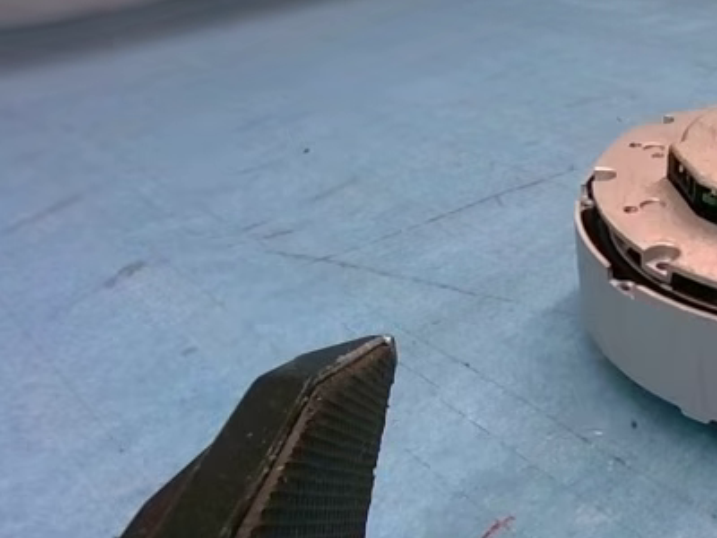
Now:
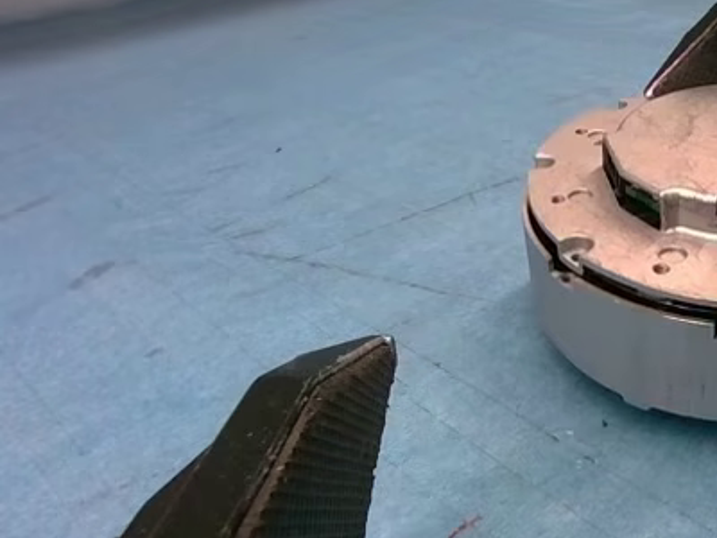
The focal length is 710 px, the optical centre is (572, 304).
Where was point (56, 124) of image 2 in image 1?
[88, 124]
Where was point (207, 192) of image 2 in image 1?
[236, 192]
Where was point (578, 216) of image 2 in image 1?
moved
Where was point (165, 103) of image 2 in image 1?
[194, 103]
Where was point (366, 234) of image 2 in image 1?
[394, 234]
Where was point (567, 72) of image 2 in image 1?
[590, 74]
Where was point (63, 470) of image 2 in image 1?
[103, 466]
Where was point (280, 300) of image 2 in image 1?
[311, 300]
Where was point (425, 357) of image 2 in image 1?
[455, 358]
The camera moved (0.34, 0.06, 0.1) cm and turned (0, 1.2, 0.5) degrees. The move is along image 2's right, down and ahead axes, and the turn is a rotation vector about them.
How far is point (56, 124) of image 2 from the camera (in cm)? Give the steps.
In image 1: (88, 124)
Lens distortion: too large to triangulate
Depth by eye ~ 30.6 cm
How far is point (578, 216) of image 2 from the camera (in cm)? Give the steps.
In image 1: it moved, so can't triangulate
Depth by eye ~ 14.6 cm
